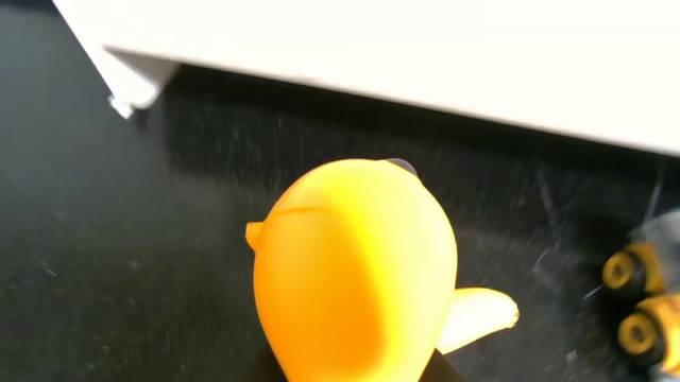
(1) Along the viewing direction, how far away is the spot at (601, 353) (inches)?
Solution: approx. 8.7 in
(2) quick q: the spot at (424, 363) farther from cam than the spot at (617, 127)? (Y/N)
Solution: N
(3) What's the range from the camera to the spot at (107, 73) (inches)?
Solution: approx. 11.1 in
